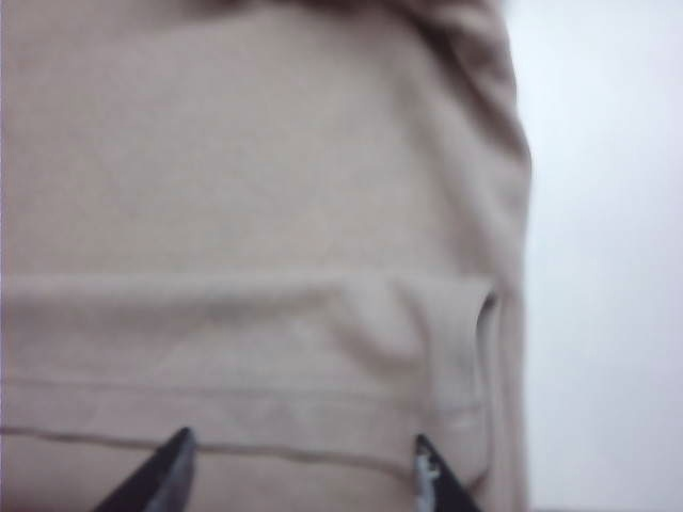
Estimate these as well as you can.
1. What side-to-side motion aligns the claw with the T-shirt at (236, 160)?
40 millimeters to the left.
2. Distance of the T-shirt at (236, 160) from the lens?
201 millimeters.
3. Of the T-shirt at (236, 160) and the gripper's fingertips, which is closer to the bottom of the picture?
The gripper's fingertips.
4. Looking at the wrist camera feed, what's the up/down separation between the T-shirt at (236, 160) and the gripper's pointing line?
10 millimeters up.
